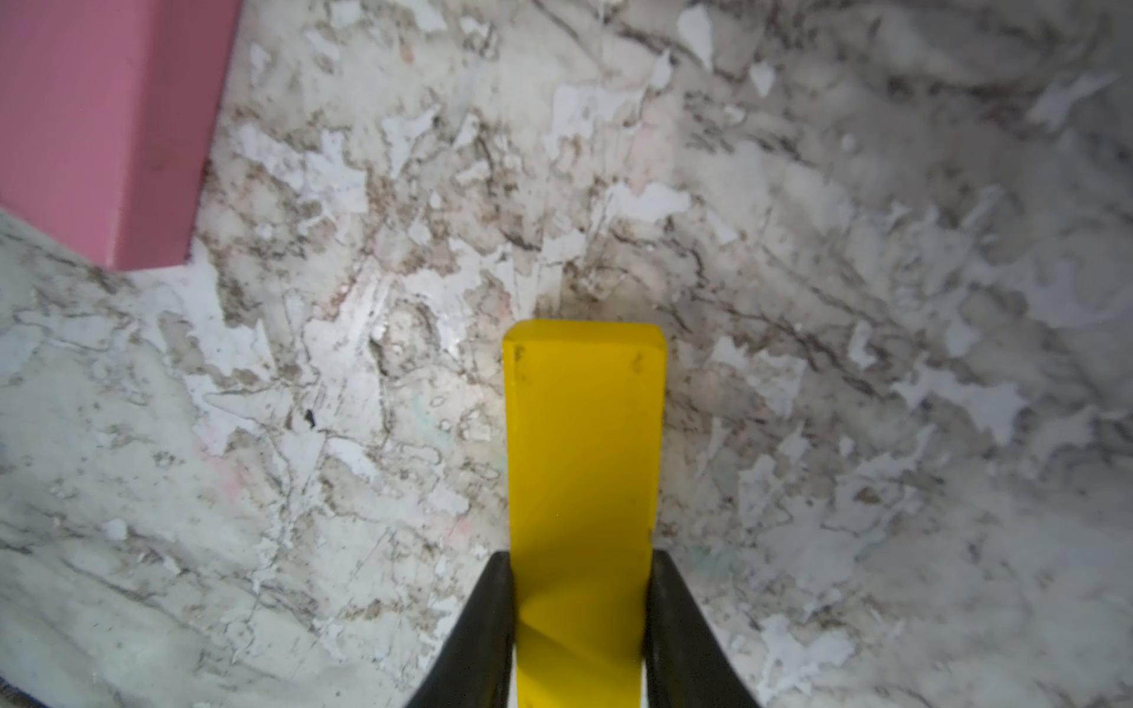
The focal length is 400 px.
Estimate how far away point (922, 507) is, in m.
0.090
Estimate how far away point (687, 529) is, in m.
0.098
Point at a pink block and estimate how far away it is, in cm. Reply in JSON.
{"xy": [112, 69], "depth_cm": 6.9}
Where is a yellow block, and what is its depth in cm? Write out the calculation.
Pixel: (576, 443)
Edges: (510, 514), (655, 514)
Size in pixels = 655 - 510 = 145 px
True size: about 2.9 cm
Distance = focal length * true size / size in pixels = 400 * 2.9 / 145 = 8.0 cm
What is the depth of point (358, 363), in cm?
9.6
